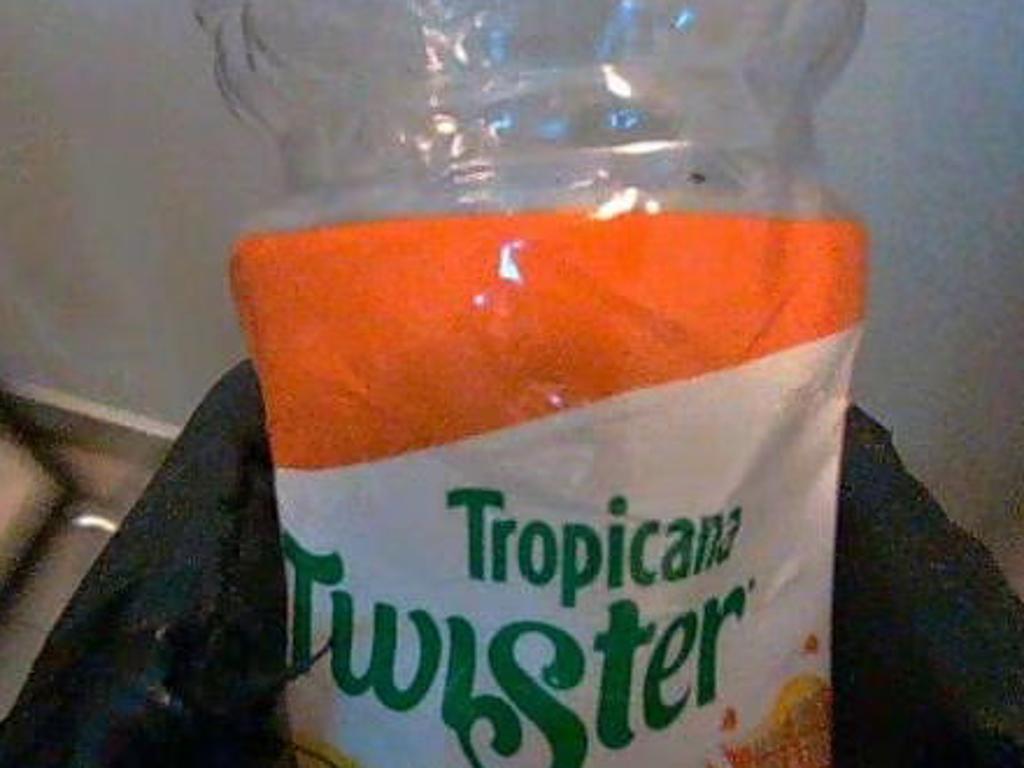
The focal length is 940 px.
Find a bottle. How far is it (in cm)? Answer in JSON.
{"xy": [524, 292], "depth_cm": 5.8}
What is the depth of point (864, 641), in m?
0.063
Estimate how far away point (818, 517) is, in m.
0.066
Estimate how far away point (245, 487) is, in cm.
6.5
